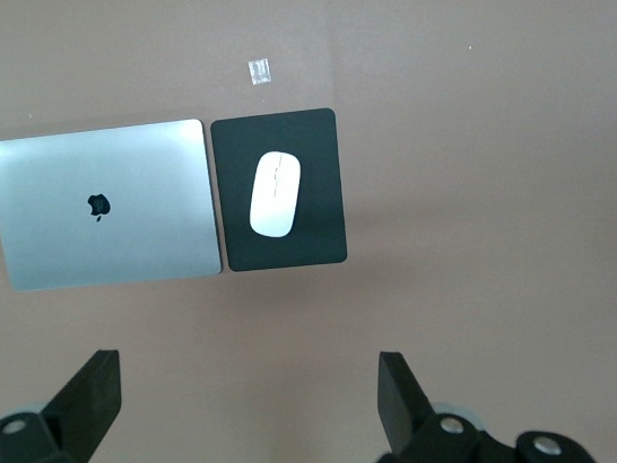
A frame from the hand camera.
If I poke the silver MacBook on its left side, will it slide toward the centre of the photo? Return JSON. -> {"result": "yes"}
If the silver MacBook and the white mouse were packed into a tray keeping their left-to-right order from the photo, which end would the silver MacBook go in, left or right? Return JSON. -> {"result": "left"}
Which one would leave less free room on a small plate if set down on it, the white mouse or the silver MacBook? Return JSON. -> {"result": "the silver MacBook"}
